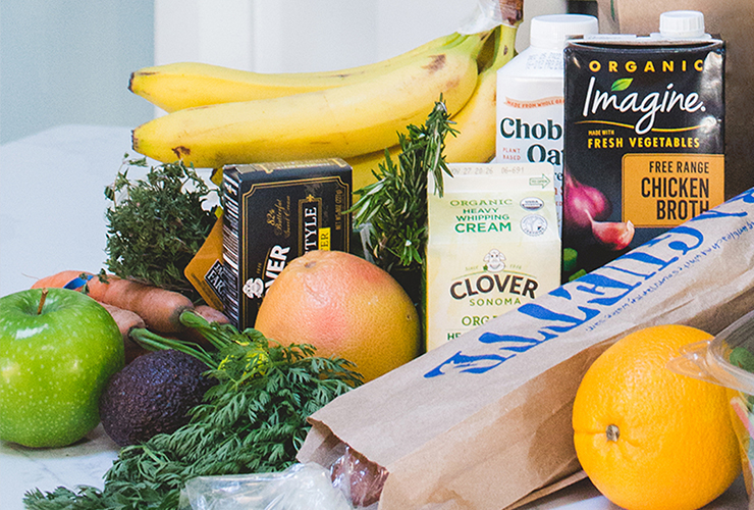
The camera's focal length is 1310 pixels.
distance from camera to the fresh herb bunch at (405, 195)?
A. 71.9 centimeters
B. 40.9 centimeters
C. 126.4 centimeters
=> A
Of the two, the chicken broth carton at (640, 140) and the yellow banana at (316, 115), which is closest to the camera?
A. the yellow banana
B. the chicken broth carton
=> B
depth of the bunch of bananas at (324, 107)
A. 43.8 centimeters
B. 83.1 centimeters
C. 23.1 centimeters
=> B
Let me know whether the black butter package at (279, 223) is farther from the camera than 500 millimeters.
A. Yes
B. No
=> A
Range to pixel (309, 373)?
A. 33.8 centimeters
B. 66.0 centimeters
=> B
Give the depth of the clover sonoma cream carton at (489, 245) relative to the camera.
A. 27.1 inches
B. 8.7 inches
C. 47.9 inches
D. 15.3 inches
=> A
